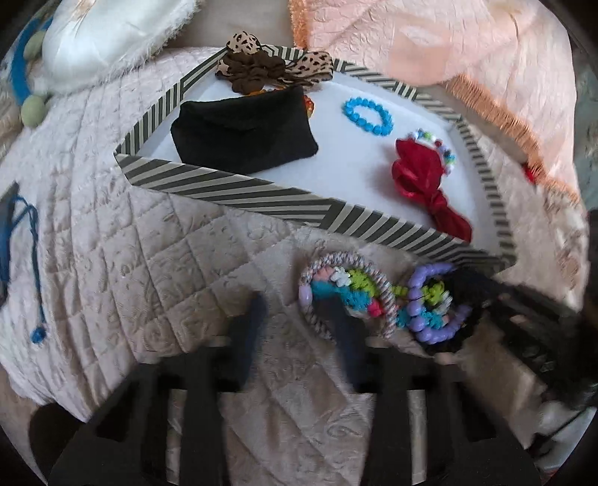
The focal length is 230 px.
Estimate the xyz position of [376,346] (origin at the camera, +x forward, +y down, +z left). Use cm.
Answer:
(8.0, 3.9, -3.1)

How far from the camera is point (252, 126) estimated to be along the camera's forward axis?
136 millimetres

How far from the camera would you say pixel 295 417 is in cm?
10.0

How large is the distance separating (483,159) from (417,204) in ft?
0.453

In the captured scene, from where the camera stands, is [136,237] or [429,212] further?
[429,212]

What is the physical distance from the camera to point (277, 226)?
147 mm

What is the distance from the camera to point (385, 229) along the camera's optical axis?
130mm

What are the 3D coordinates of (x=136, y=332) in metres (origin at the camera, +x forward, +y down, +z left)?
(0.102, 0.050, 0.091)

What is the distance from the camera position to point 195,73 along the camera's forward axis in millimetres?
163

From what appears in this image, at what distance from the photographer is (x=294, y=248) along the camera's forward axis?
0.143 m

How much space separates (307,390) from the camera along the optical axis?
0.108 meters

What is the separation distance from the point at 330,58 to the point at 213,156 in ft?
0.645

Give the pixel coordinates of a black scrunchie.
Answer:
[460,338]

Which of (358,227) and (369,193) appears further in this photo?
(369,193)

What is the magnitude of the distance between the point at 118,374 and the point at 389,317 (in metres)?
0.166

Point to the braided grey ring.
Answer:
[378,273]

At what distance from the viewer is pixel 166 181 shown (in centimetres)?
12.9

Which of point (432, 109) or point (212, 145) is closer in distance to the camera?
point (212, 145)
